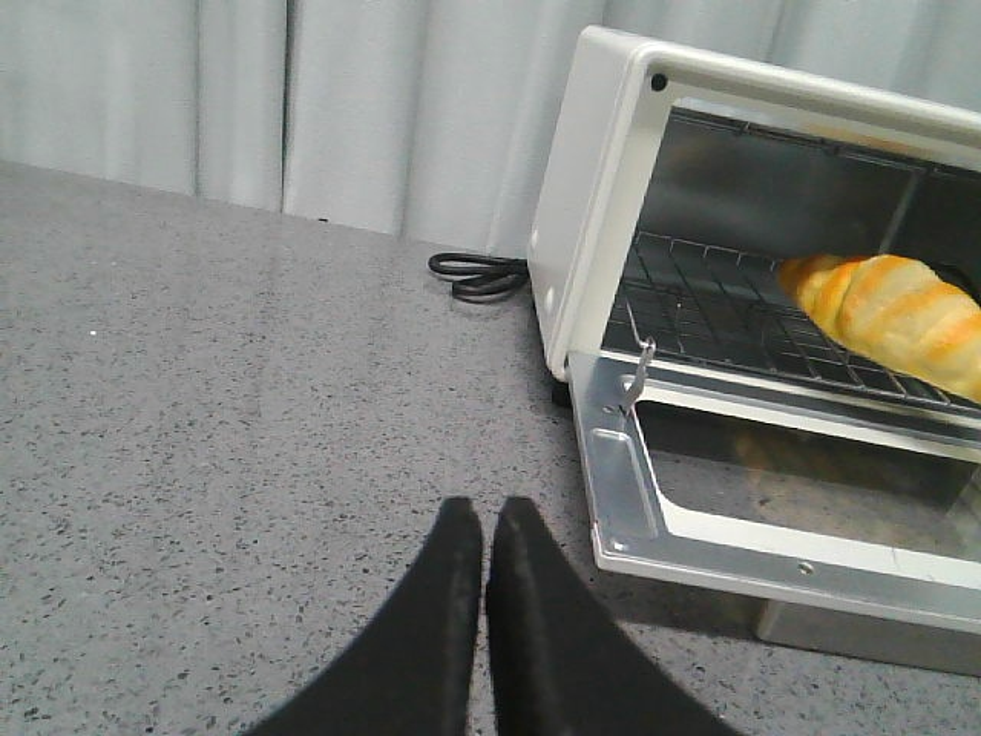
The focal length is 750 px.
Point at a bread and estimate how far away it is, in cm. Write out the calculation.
Position in the image: (886, 307)
Opposite edges: (870, 357), (909, 259)
Apparent size = √((909 − 870)² + (357 − 259)²) = 105 px
Physical size ≈ 5.7 cm
Depth = focal length × physical size ÷ apparent size = 750 × 5.7 ÷ 105 = 40.7 cm
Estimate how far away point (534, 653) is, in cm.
7.2
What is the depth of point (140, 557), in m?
0.28
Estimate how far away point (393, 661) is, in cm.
7.0
